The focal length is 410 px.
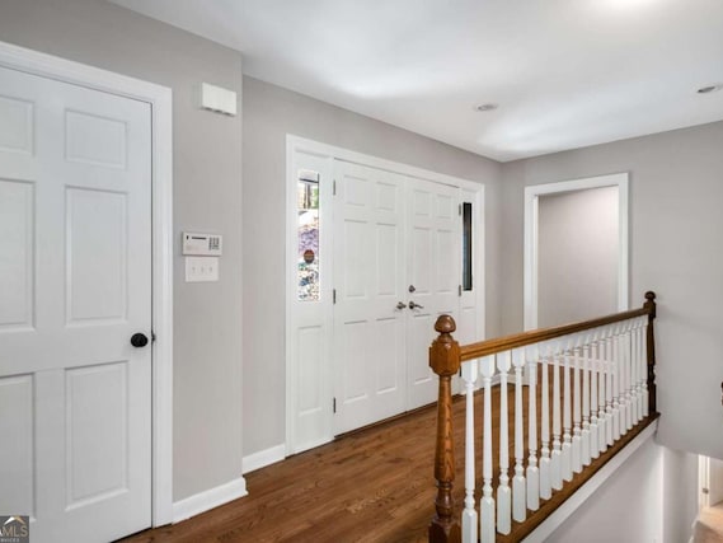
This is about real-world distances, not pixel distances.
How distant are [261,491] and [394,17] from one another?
257cm

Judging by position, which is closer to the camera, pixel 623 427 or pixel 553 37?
pixel 553 37

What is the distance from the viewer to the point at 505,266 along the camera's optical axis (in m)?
4.60

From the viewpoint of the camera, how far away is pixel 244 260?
252 cm

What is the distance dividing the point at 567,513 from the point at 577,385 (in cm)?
69

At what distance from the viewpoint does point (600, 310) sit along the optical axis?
5226 mm

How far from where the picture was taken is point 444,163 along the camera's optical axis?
393cm

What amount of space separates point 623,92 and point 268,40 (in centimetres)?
235

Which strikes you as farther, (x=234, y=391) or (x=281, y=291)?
(x=281, y=291)

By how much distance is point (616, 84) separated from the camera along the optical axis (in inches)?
106

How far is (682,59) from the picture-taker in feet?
7.70

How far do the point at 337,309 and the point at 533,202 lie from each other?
266cm

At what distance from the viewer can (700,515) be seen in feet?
18.9

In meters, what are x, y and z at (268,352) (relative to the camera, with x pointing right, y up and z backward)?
(-0.60, -0.53, -2.64)

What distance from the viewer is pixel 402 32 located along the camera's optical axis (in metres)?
2.07

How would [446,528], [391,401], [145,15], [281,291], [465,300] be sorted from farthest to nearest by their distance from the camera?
[465,300] > [391,401] > [281,291] > [145,15] > [446,528]

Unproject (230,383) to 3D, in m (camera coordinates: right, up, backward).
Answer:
(-0.72, -0.61, -2.24)

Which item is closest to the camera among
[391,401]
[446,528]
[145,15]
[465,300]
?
[446,528]

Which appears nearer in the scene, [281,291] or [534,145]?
[281,291]

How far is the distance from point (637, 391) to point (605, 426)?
2.50ft

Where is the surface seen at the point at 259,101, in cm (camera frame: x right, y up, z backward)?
(-65, 108, -259)

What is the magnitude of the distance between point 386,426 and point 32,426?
2.33m

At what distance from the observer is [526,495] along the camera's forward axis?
6.74ft
